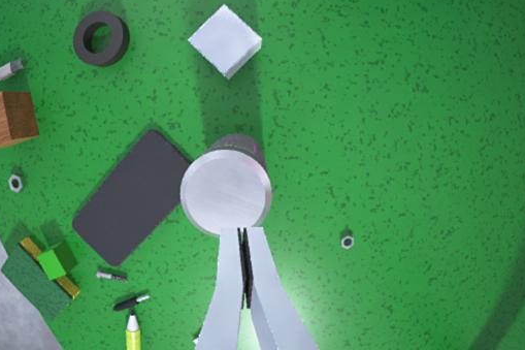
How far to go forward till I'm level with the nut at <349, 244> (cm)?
15 centimetres
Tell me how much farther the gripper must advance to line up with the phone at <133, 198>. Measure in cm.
18 centimetres
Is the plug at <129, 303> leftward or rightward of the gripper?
left
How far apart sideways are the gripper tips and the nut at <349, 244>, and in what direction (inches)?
5 inches to the right
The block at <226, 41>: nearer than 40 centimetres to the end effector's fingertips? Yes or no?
yes
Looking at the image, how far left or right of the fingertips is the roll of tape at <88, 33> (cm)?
14 centimetres to the left
